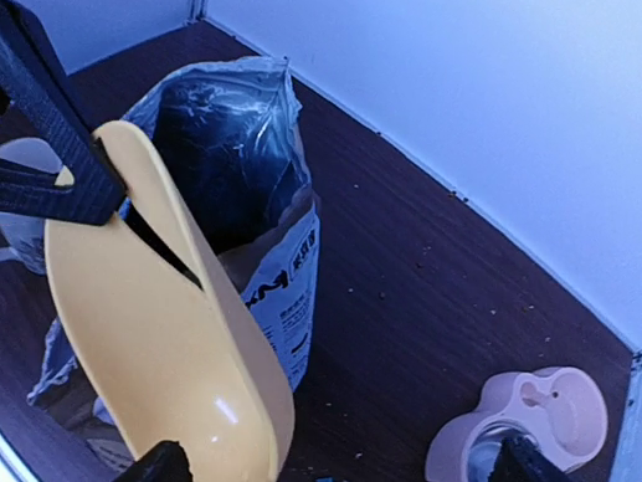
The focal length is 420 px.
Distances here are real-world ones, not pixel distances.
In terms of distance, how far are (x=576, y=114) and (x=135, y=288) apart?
0.624 metres

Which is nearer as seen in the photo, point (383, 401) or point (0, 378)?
point (0, 378)

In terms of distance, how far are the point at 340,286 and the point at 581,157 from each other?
1.373 ft

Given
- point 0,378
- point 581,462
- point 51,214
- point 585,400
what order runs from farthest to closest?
point 585,400, point 581,462, point 0,378, point 51,214

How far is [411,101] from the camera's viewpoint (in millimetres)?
677

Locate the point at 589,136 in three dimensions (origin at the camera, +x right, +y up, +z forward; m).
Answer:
(0.399, 0.157, 0.528)

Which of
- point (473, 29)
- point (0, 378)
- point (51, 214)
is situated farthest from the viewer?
point (473, 29)

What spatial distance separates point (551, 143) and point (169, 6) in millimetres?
777

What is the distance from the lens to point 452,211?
67.5 centimetres

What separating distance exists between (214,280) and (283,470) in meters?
0.370

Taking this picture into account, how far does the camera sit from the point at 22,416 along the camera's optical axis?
1.083ft

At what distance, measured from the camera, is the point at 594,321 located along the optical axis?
0.642 metres

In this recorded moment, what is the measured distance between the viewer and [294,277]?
219 mm

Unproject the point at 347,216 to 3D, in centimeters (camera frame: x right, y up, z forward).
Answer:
(3.7, 3.4, 60.0)

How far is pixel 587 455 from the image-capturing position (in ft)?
1.410

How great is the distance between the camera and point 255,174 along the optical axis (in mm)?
263

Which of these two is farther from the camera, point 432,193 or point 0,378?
point 432,193

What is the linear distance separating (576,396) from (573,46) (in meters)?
0.500

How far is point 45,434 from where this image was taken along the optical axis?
0.331m

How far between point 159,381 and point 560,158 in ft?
2.115

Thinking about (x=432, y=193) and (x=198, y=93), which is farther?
(x=432, y=193)

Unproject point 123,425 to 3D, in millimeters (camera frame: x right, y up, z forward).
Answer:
(-63, -58, 116)

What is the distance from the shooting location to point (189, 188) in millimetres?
271
